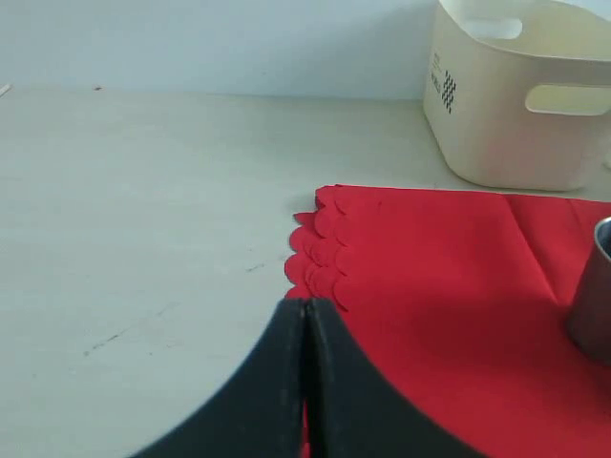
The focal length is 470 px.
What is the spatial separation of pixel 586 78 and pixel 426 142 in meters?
0.189

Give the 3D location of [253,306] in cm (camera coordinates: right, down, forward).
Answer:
(-3.7, 7.2, 34.2)

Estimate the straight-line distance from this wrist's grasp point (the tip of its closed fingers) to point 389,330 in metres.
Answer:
0.219

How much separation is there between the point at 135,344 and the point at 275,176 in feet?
0.755

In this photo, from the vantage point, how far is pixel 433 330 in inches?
12.84

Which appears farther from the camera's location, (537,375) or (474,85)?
(474,85)

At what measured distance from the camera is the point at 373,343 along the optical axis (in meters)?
0.315

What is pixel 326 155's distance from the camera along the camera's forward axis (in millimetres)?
531

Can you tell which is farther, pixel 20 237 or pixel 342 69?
pixel 342 69

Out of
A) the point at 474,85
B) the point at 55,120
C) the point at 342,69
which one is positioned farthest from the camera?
the point at 342,69

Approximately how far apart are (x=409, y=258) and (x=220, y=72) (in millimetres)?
398

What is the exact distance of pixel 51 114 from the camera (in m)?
0.592

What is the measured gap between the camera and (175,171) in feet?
1.614

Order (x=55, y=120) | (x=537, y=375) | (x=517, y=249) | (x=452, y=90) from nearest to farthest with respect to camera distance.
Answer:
(x=537, y=375) → (x=517, y=249) → (x=452, y=90) → (x=55, y=120)

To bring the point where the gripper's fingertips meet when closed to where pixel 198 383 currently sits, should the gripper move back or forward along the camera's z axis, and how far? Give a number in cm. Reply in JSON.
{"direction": "forward", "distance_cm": 17.2}

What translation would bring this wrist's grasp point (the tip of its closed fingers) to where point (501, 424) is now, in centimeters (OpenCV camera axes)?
(11.2, 9.3, 15.3)

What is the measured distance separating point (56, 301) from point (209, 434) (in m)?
0.328

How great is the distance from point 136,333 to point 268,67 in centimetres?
42.5

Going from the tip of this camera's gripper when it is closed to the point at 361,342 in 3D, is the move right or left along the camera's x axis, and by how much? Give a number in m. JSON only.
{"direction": "right", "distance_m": 0.037}

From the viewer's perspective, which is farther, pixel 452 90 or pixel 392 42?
pixel 392 42

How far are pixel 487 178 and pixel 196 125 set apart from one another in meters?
0.342

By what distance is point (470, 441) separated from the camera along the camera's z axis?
264 mm

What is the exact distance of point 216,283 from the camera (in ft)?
1.181

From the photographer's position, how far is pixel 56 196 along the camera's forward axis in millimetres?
449

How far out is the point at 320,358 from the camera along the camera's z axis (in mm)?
87

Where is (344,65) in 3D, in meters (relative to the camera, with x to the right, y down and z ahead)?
(0.054, -0.192, 0.634)

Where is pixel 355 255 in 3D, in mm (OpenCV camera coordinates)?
(43, 39, 386)
